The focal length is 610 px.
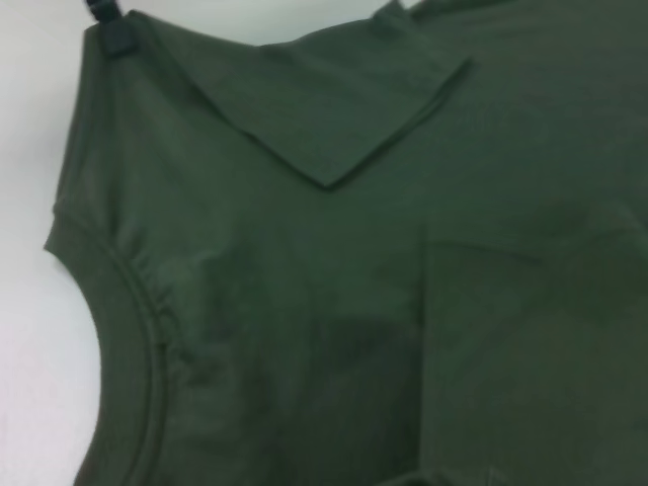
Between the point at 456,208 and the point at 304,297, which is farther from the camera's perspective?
the point at 456,208

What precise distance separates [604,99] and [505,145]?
9.4 cm

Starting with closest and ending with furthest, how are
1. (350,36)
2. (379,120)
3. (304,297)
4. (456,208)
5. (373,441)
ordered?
1. (373,441)
2. (304,297)
3. (456,208)
4. (379,120)
5. (350,36)

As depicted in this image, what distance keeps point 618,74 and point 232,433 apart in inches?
14.98

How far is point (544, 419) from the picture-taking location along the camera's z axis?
0.855 feet

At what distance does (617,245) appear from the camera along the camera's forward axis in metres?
0.333

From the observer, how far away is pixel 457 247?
0.332m

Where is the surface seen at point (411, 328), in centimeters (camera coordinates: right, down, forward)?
(3.9, 4.0, 29.3)

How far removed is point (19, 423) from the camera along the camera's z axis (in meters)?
0.264

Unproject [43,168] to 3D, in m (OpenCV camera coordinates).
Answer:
(-0.177, -0.047, 0.383)

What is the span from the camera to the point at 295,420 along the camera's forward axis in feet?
0.847

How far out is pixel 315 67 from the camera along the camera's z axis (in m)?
0.452

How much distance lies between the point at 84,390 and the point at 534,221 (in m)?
0.247

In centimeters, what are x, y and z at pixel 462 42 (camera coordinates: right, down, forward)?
(10.4, -16.0, 48.5)

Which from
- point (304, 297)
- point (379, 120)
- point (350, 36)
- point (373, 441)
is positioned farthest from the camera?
point (350, 36)

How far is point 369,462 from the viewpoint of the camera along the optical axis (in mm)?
249

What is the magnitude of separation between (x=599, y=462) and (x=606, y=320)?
7.5 cm

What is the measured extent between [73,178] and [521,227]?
264 mm

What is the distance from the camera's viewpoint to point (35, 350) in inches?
11.40

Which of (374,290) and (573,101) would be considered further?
(573,101)

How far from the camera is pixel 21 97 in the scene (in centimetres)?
43.6

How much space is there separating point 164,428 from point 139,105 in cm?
24.7

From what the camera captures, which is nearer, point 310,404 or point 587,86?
point 310,404
